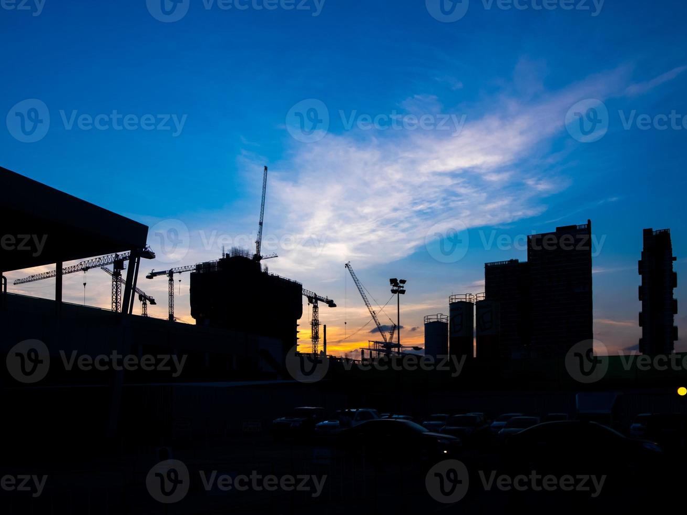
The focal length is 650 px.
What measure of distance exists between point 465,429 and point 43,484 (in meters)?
22.9

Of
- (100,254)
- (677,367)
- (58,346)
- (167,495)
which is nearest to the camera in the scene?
(167,495)

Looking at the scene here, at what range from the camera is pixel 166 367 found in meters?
69.8

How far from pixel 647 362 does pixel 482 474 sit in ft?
151

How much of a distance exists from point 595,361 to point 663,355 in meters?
5.57

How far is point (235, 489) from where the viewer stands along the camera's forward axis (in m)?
17.3

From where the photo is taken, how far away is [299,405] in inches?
1970

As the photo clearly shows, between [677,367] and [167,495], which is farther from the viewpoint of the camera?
[677,367]

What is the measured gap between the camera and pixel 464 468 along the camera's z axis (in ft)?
64.7

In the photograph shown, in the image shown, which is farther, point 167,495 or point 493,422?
point 493,422

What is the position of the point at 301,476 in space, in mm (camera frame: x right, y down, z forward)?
(-1147, 6053, 18016)

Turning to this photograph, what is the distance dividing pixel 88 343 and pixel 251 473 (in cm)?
1692

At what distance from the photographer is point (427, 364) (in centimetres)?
7050

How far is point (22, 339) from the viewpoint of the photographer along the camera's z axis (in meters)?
29.4

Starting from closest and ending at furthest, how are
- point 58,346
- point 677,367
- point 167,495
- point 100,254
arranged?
point 167,495, point 58,346, point 100,254, point 677,367

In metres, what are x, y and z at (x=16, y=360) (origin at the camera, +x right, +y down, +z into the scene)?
(-16.84, 5.28, 33.51)

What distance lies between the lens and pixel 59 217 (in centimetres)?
2990

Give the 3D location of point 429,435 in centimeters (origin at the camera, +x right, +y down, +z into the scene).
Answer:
(312, 649, 2370)

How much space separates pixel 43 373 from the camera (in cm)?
3795

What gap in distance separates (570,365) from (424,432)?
39165 millimetres

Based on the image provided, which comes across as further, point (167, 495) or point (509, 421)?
point (509, 421)

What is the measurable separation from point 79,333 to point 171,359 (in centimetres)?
4219

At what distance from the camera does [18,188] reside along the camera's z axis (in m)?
27.7
